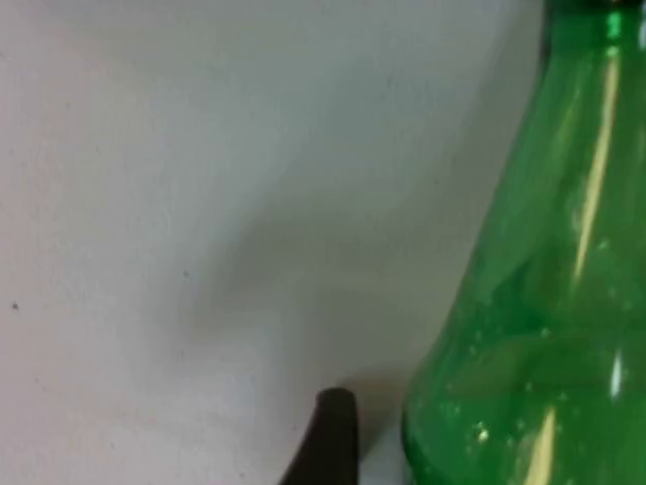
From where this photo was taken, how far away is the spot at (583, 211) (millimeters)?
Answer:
99 millimeters or so.
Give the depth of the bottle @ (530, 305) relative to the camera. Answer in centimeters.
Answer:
It's roughly 10.3 centimeters from the lens.
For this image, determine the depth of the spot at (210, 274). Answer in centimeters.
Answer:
11.6 centimeters.
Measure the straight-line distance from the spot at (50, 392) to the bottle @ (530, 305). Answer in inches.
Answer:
Close to 3.5 inches.
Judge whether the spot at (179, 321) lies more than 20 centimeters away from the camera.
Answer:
No.
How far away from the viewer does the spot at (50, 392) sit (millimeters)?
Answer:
Maybe 121 millimeters.
